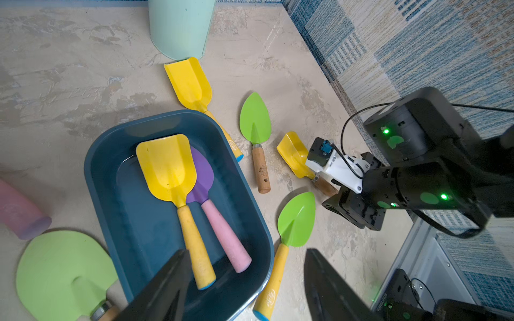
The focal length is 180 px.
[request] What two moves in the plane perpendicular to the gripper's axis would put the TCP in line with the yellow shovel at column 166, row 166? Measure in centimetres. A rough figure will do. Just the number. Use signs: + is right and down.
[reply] (-12, 4)
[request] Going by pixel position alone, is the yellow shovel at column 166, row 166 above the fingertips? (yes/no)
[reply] yes
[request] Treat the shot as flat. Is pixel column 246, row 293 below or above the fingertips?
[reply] below
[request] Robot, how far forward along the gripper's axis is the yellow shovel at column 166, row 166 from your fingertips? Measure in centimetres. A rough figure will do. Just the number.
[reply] 16
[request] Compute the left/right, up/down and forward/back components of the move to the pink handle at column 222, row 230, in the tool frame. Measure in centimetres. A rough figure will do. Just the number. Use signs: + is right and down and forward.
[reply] (-4, 12, 12)
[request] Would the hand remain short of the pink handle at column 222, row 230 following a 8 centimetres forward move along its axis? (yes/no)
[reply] yes
